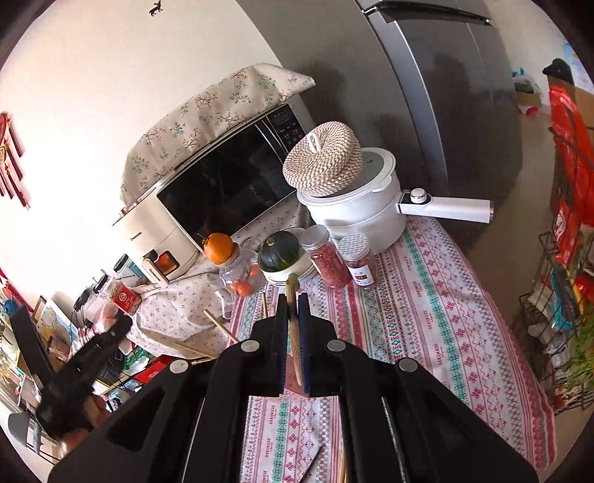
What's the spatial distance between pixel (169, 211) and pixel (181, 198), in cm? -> About 5.3 cm
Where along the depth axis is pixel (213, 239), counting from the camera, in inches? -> About 22.4 in
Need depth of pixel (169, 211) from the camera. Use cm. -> About 58.6 cm
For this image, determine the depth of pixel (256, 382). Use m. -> About 0.067 m
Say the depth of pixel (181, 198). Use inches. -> About 23.1 in
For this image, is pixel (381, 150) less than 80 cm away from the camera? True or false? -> True
